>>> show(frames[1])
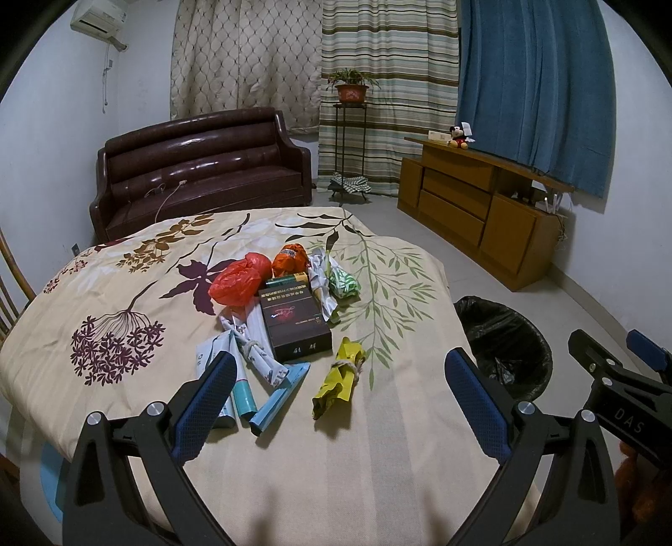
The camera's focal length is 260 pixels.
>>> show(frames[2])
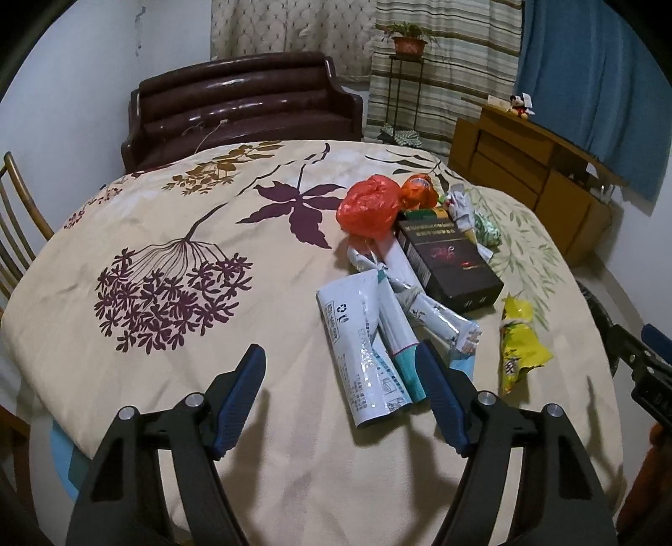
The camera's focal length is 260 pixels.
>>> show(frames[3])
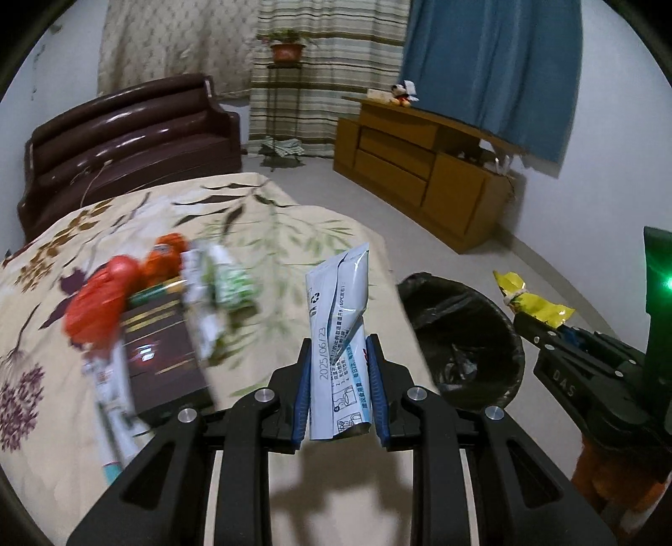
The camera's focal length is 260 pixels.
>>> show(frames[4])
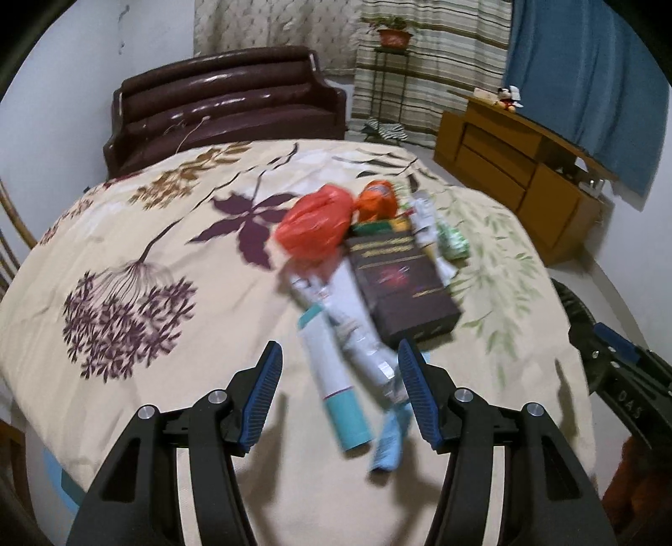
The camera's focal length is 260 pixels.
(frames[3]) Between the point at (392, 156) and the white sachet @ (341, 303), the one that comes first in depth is the white sachet @ (341, 303).
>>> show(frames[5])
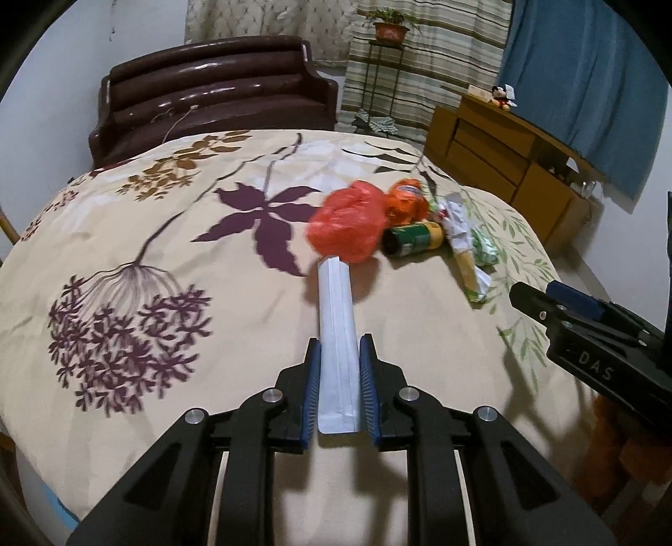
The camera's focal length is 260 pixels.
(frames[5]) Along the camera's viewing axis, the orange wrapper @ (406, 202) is 0.203 m out.
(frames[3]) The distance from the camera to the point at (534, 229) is 1.342 m.
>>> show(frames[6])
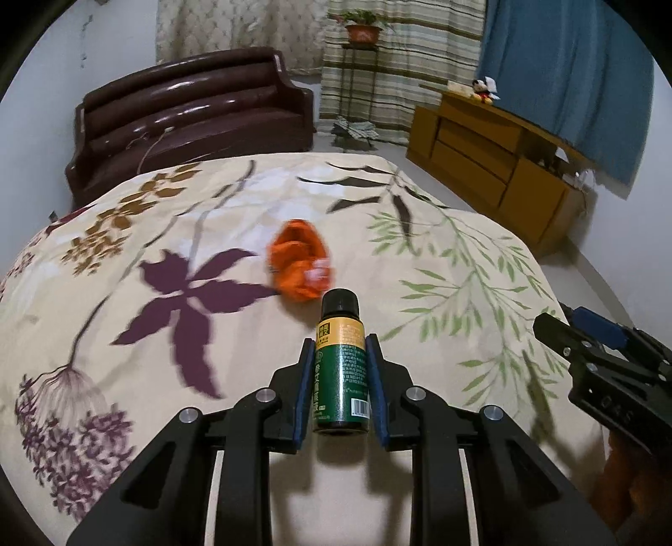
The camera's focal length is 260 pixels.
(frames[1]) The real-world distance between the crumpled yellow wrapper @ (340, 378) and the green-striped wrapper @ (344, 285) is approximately 0.120 m.
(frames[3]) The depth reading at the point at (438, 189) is 1.323 m.
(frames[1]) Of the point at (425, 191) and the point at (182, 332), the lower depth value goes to the point at (182, 332).
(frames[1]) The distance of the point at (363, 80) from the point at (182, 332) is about 2.446 m.
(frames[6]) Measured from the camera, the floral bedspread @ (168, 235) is 0.205 m away.
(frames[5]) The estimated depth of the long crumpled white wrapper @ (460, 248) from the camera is 0.185 m.
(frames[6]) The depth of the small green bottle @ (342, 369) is 0.098 m.
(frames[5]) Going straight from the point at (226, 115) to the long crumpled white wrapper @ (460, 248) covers 1.824 m.
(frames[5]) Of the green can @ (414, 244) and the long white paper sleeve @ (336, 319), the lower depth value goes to the long white paper sleeve.
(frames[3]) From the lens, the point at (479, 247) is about 1.473 m away.
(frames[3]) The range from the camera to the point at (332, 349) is 0.107 m.
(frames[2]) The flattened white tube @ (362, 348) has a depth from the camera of 0.133 m.
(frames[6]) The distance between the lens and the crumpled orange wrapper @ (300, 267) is 0.154 m.
